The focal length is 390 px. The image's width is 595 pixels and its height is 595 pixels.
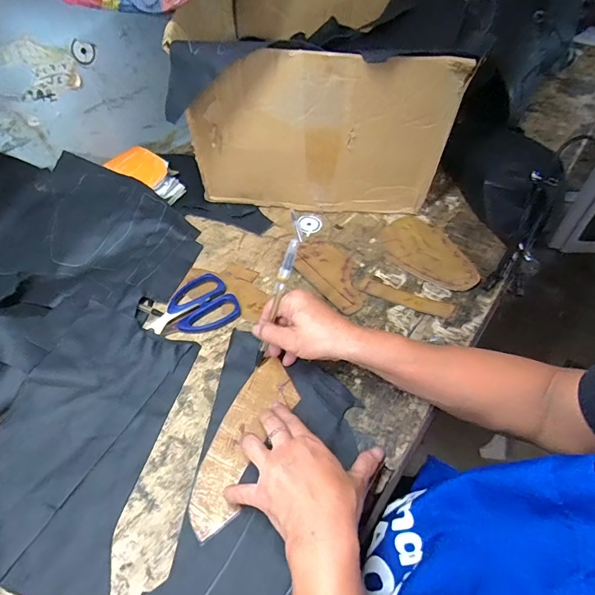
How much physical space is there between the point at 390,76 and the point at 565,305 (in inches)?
53.85

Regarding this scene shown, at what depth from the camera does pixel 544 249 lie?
4.997 feet

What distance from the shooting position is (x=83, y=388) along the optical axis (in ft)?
1.362

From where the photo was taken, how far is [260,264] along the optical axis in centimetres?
54.7

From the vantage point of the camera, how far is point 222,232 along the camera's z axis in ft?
1.940

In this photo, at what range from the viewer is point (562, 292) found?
4.809 feet

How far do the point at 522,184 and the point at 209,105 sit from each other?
0.447 metres

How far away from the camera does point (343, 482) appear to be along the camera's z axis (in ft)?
0.998

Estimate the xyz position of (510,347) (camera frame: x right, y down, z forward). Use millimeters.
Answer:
(761, 179, 1379)

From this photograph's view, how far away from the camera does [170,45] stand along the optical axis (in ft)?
1.430

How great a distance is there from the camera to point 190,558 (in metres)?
0.327

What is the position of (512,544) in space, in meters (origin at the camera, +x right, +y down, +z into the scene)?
(0.135, 0.156, 0.243)

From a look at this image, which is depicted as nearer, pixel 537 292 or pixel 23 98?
pixel 23 98

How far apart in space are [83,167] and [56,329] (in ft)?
0.946

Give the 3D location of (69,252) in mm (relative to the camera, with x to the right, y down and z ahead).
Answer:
(-322, -64, 544)

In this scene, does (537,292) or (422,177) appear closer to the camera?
(422,177)

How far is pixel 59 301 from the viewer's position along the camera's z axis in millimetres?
496

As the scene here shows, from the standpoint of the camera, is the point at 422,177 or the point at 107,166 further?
the point at 107,166

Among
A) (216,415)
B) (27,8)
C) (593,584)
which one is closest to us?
(593,584)

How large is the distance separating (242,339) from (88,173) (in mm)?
379

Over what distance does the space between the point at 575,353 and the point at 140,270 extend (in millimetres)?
1446

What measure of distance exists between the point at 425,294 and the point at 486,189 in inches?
8.44

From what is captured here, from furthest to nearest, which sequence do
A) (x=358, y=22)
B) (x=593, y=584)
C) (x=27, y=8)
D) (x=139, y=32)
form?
(x=358, y=22)
(x=139, y=32)
(x=27, y=8)
(x=593, y=584)
